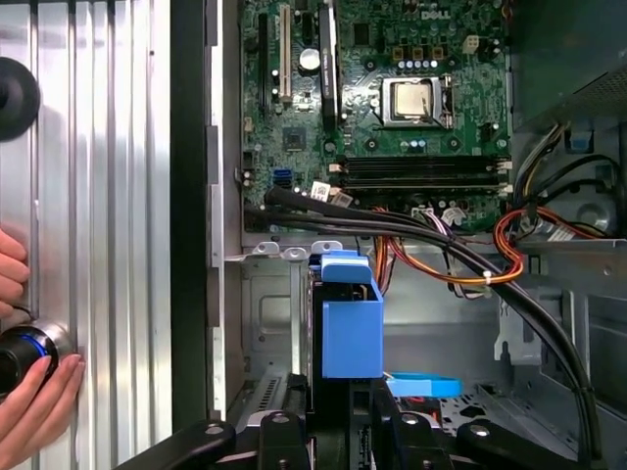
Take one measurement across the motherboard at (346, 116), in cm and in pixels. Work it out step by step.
Actual span ≈ 24.5 cm
Edge pixels: (242, 116), (507, 116)
Span in the image = 507 - 242 = 265 px
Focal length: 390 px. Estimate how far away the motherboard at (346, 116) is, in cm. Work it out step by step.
Distance = focal length * actual span / span in the image = 390 * 24.5 / 265 = 36.1 cm
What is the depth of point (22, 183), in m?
0.39
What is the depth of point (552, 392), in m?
0.29
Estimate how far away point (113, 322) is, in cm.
37.9
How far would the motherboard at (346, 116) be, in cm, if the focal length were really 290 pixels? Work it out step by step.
Distance = focal length * actual span / span in the image = 290 * 24.5 / 265 = 26.8 cm
